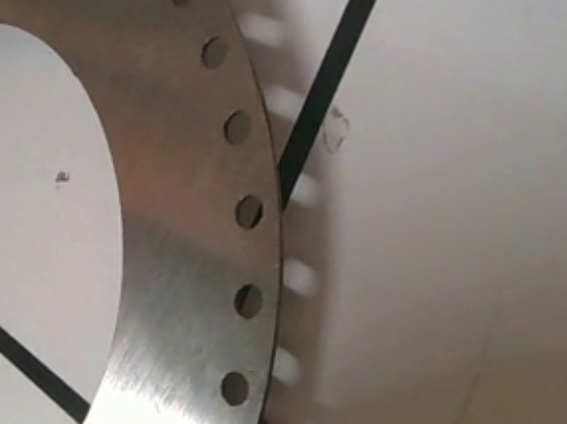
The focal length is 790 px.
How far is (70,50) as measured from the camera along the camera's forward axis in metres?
0.128

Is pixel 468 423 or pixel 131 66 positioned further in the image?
pixel 131 66

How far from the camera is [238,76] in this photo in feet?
0.356

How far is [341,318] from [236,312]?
14 millimetres

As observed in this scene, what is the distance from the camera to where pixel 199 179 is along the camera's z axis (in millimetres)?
111

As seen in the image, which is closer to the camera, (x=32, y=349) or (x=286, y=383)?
(x=286, y=383)

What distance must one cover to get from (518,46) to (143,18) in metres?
0.056

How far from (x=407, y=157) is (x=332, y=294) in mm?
20

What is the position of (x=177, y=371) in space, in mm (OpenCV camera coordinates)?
(-15, 22, 108)

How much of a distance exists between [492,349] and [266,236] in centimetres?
3.2

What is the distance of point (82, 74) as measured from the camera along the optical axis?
12.6 cm

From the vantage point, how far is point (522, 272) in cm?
9.0

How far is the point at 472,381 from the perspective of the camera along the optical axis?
0.091 m

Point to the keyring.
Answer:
(171,207)

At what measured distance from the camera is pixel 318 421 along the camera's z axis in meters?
0.100

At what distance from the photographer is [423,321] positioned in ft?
0.311

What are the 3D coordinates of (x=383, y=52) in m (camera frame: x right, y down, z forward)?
(0.013, -0.020, 0.102)
